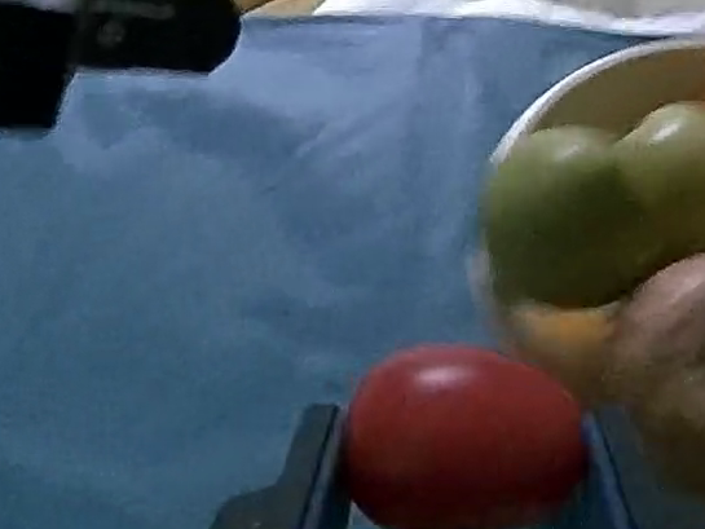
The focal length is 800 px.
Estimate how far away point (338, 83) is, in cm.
33.8
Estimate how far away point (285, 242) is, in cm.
29.2
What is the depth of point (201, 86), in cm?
34.2
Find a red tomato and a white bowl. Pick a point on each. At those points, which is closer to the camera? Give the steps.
Red tomato: at (459, 445), depth ≈ 10.2 cm
White bowl: at (618, 89), depth ≈ 29.7 cm
Compare the depths: 10.2 < 29.7
Answer: red tomato
